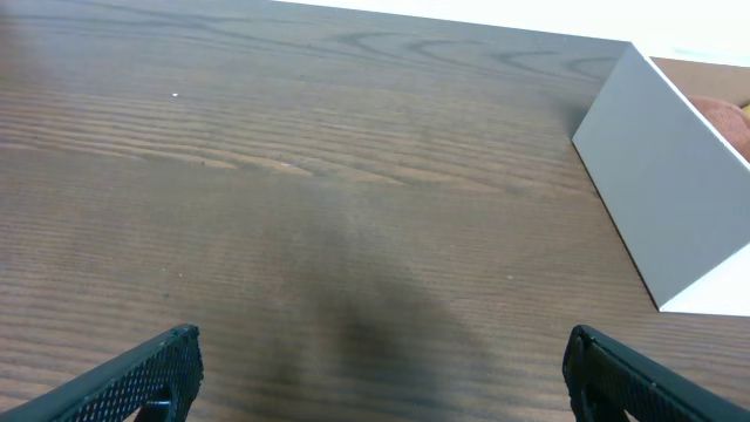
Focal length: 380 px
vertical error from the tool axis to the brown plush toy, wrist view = 0.7 inches up.
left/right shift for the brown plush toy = 9.2 inches right.
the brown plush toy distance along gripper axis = 7.3 inches.
